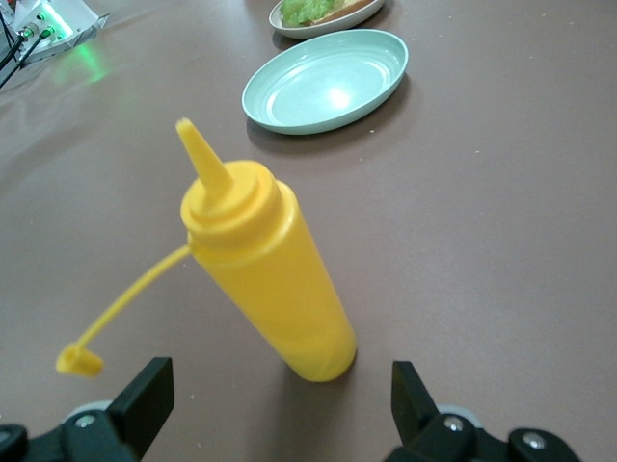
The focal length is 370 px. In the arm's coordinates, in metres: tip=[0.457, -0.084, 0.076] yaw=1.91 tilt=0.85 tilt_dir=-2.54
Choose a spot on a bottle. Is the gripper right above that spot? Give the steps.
Bottle: pixel (270, 279)
Spot straight below the gripper: (332, 413)
Gap right in the image ~ 0.007 m, after correcting for the viewing angle (in raw pixels, the point is left of the landing spot)
Gap up in the image ~ 0.021 m
Image right, in the arm's axes = (cos(yaw), sin(yaw)) = (cos(1.91), sin(1.91)) = (-0.333, 0.943)
Image up, in the arm's axes = (-sin(yaw), cos(yaw)) = (-0.943, -0.333)
Move = gap right * image right + gap up * image up = 0.007 * (-0.333, 0.943) + 0.021 * (-0.943, -0.333) = (-0.022, 0.000) m
New position = tip + move = (0.457, -0.084) + (-0.022, 0.000) = (0.435, -0.084) m
Length of the move = sqrt((-0.022)**2 + 0.000**2) = 0.022 m
Lined up (within 0.02 m)? 0.022 >= 0.02, so no
